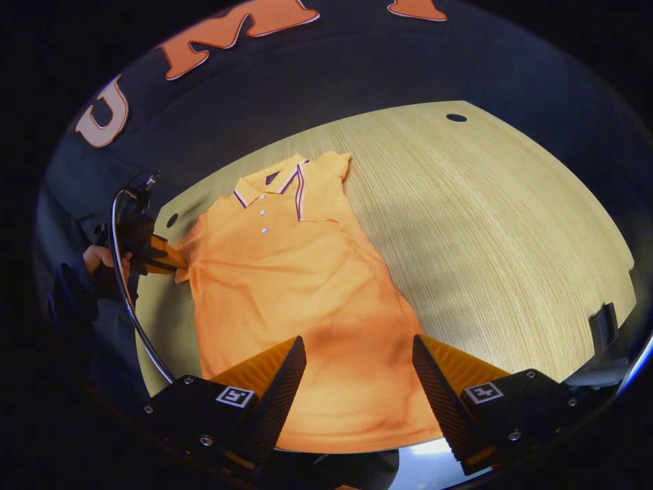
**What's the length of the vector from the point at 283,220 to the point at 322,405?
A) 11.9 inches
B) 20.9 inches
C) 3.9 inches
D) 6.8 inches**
A) 11.9 inches

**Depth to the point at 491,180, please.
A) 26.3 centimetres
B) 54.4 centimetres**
A) 26.3 centimetres

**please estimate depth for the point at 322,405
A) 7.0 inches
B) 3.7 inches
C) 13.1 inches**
A) 7.0 inches

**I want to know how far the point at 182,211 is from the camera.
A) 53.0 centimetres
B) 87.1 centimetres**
A) 53.0 centimetres

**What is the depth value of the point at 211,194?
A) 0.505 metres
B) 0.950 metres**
A) 0.505 metres

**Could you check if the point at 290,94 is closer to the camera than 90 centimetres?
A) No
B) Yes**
B) Yes

